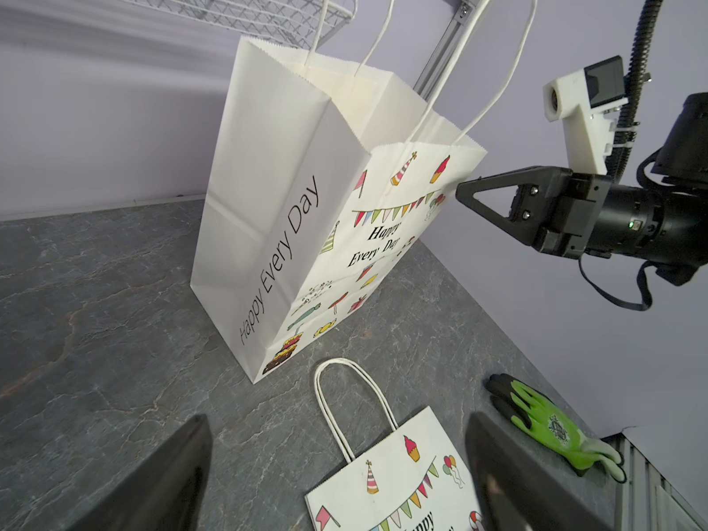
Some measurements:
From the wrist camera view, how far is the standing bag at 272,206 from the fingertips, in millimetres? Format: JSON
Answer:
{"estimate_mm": 179}
